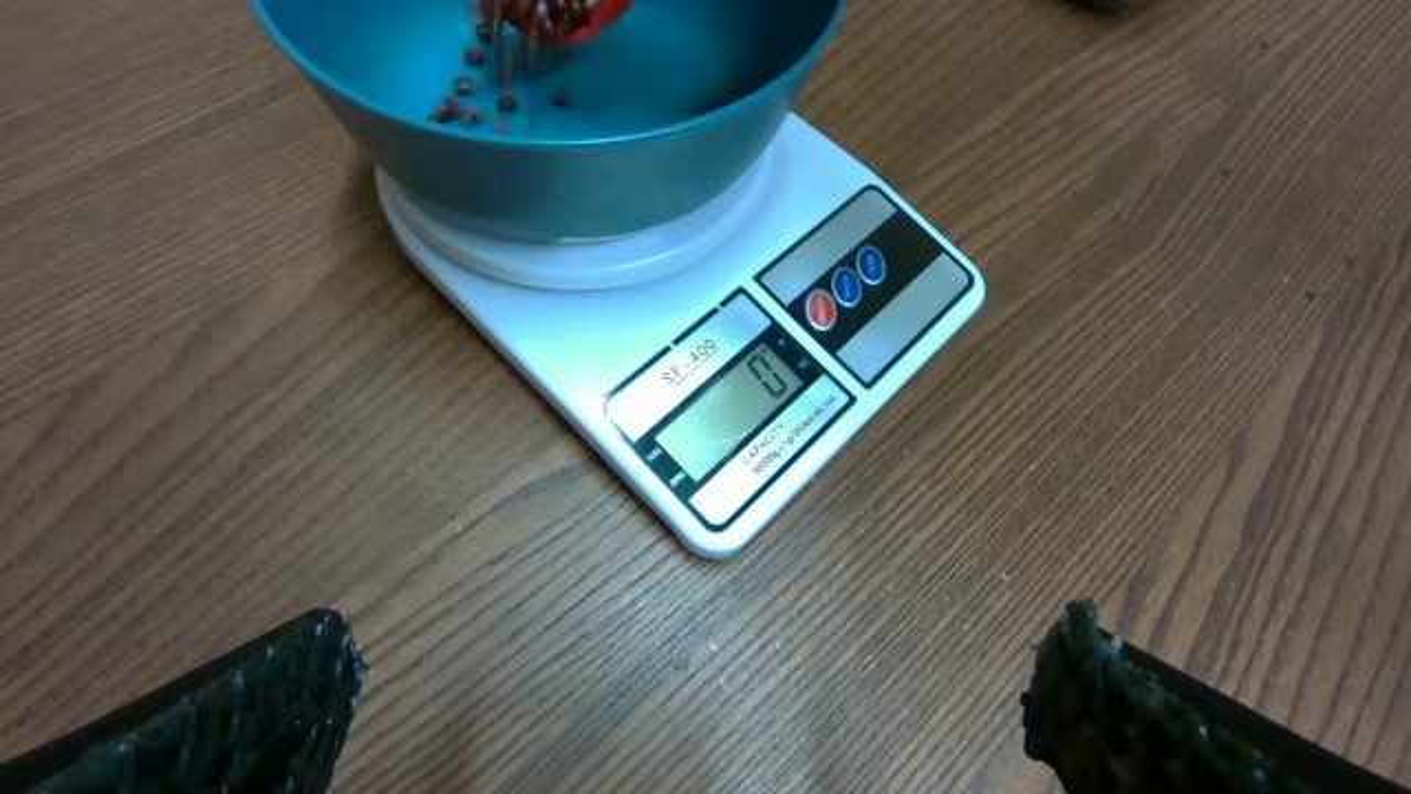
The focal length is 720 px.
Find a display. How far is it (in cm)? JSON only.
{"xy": [728, 411], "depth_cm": 23.0}
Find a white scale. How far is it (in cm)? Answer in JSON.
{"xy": [717, 367], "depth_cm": 23.5}
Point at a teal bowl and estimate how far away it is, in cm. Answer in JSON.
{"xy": [596, 168], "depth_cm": 17.4}
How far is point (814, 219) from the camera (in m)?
0.264
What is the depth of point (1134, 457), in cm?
25.7
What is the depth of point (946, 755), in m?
0.208
